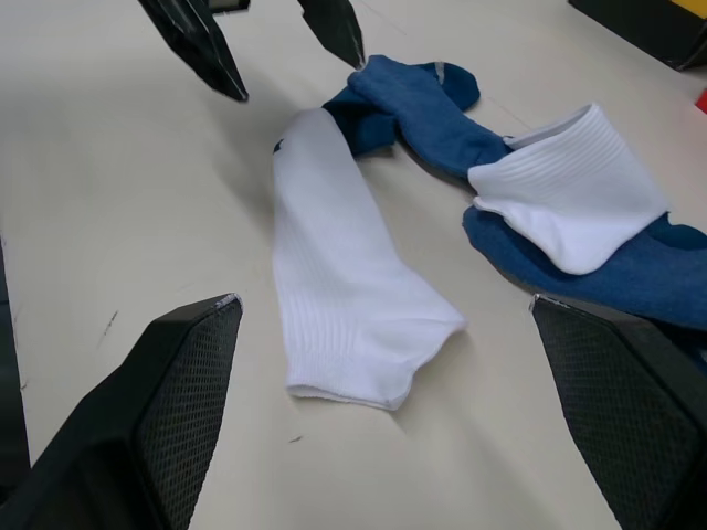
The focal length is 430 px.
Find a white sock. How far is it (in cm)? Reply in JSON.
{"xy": [570, 190], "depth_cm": 26.7}
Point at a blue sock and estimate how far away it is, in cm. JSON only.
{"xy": [654, 278], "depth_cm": 23.9}
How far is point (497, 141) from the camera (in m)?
0.319
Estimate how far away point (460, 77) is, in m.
0.376
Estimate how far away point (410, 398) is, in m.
0.207
